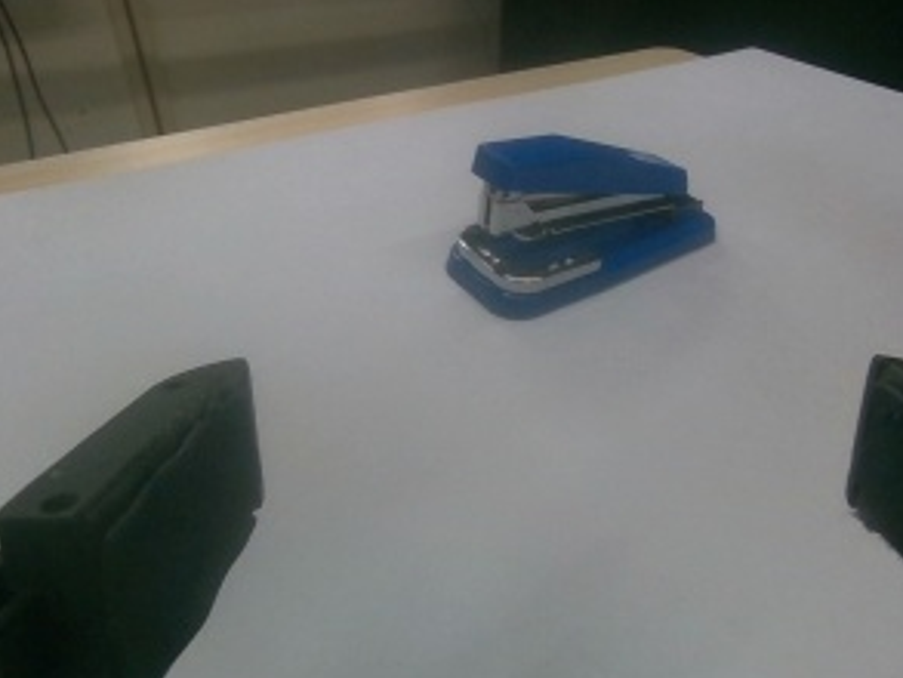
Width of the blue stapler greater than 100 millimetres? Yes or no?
No

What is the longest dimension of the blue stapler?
111 millimetres

